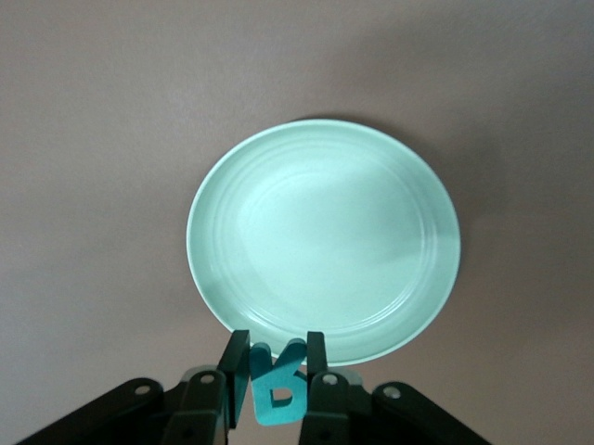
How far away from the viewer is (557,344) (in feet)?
0.983

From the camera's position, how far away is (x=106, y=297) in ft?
1.093

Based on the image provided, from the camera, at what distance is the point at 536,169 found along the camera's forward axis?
250 millimetres

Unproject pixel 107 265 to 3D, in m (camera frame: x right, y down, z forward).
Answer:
(-0.172, 0.035, 0.320)

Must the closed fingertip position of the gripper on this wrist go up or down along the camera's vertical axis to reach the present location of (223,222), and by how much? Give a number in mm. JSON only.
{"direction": "up", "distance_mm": 65}

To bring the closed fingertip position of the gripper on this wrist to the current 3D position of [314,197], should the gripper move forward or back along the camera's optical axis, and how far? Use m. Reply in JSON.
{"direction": "forward", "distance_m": 0.106}

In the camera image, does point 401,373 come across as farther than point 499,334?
Yes

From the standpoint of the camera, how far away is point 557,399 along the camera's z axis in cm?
32.0

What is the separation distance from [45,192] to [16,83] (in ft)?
0.277

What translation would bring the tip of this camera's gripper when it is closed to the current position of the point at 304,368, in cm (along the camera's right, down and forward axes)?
(1.3, 1.7, 3.5)

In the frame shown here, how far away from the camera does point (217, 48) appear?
24.4 centimetres

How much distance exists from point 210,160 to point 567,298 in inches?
11.85

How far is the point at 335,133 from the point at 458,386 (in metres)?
0.256

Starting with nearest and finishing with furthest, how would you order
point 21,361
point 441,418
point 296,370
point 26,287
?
1. point 441,418
2. point 296,370
3. point 26,287
4. point 21,361

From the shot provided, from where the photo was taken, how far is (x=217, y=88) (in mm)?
254

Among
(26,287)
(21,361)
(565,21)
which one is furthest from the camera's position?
(21,361)

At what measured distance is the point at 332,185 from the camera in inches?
10.44

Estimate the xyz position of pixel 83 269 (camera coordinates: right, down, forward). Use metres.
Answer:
(-0.196, 0.039, 0.324)

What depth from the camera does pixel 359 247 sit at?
0.923ft

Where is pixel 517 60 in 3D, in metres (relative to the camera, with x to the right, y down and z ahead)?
(0.139, -0.106, 0.227)

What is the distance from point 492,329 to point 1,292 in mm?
453

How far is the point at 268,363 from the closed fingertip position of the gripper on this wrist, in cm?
2.0

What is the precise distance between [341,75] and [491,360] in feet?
0.884

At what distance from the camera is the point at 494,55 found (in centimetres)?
22.7

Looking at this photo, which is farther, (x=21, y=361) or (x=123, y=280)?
(x=21, y=361)

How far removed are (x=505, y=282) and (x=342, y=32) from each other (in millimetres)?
224

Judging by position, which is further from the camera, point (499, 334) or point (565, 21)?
point (499, 334)
